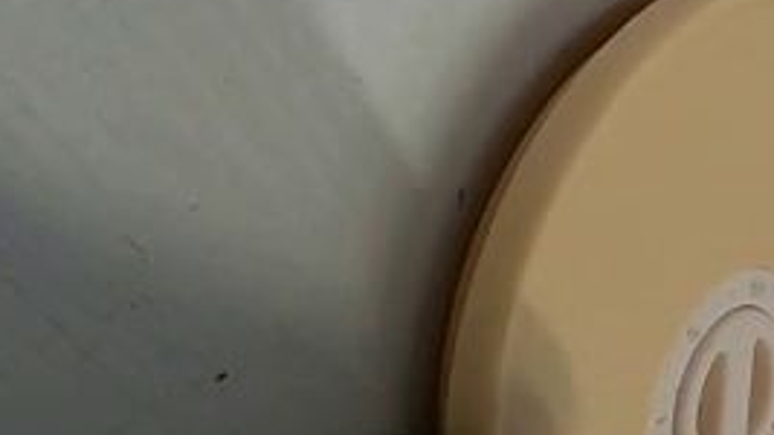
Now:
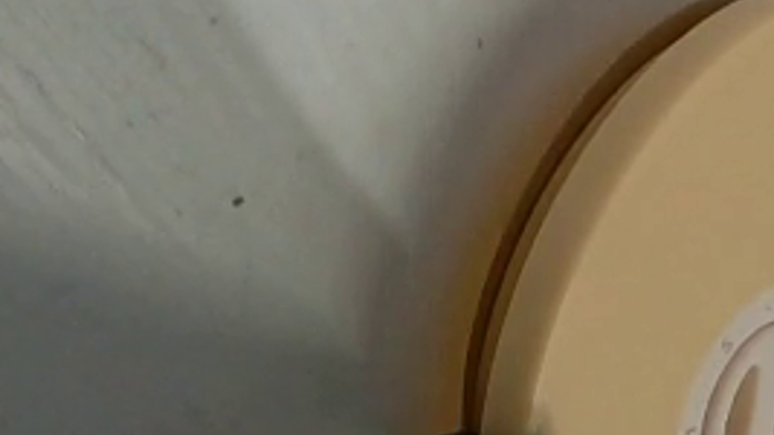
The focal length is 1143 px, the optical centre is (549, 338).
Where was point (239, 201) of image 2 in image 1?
[219, 378]
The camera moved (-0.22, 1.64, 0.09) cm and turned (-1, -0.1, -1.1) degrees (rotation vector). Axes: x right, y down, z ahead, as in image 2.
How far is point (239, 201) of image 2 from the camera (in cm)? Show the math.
Same point in image 1: (219, 378)
Lens distortion: small
With the camera's turn undone = (219, 378) rotated by (1, 0.1, 1.1) degrees = (221, 352)
Shift in y = 352 - 201 = 151 px
Pixels from centre = 352 - 338 = 14 px
Depth = (focal length * move down - pixels from centre * move ahead) / shift = (1143 * 1.64 - 14 * 0.09) / 151 = (1874.52 - 1.26) / 151 = 1873.26 / 151 = 12.4 cm
